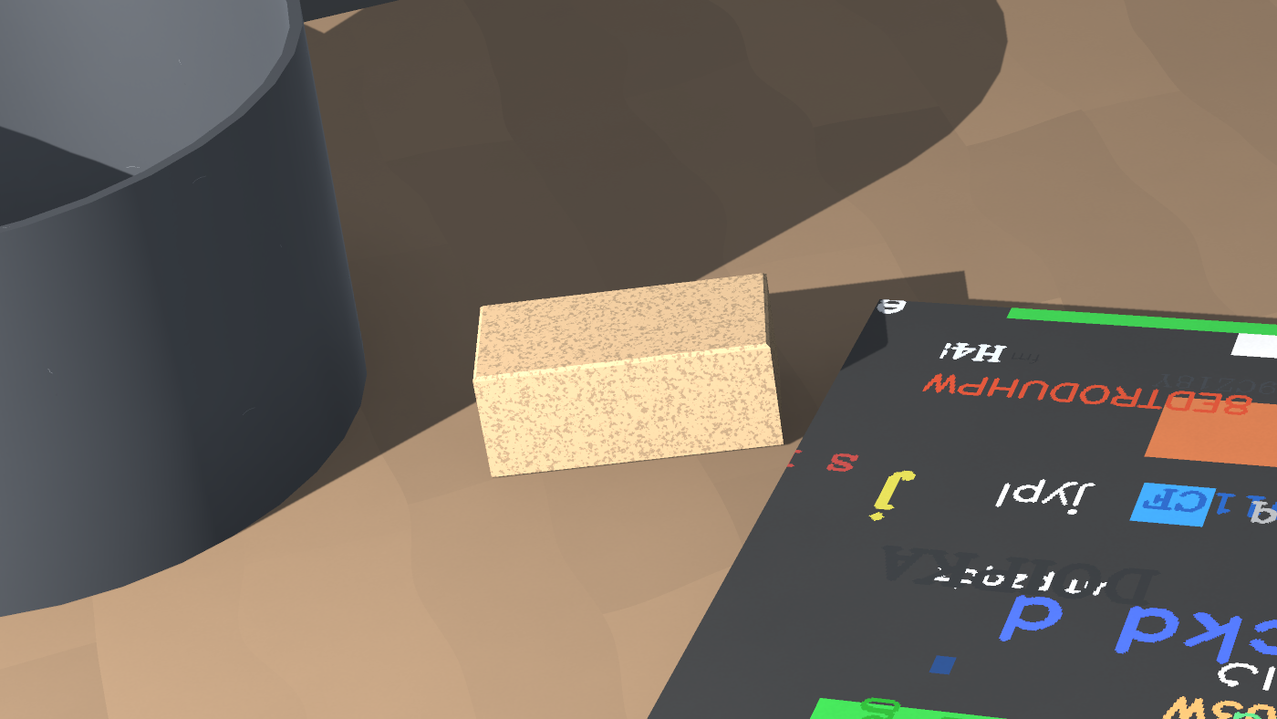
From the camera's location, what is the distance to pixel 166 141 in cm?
83.8

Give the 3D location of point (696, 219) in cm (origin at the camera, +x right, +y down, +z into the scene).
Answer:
(1.5, -3.6, 83.6)

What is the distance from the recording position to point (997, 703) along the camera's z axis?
0.63m

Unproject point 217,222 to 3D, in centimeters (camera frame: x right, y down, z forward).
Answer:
(-9.2, -3.0, 70.7)

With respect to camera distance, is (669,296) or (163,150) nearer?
(669,296)

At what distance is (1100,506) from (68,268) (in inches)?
8.84

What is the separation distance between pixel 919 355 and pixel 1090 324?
0.131 ft

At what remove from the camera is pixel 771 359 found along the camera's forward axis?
726 mm

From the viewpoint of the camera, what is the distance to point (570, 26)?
947 mm

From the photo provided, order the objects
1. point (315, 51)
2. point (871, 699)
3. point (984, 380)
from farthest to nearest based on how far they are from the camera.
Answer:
point (315, 51)
point (984, 380)
point (871, 699)

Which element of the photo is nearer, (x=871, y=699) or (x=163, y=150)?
(x=871, y=699)

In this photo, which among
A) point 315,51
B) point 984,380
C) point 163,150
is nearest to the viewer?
point 984,380

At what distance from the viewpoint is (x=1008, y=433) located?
70.9cm

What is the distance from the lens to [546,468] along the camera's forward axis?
2.435 ft

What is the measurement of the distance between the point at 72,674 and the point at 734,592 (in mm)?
147

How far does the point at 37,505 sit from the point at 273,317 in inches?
2.68

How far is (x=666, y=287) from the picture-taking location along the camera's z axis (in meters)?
0.75

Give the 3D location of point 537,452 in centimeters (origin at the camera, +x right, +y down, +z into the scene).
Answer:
(-2.3, 2.1, 74.0)

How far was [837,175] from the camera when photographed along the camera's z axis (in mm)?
846

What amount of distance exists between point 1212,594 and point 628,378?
0.15m

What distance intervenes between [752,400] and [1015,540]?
0.08 meters

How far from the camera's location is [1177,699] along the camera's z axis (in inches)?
24.47

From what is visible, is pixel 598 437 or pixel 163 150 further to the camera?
pixel 163 150
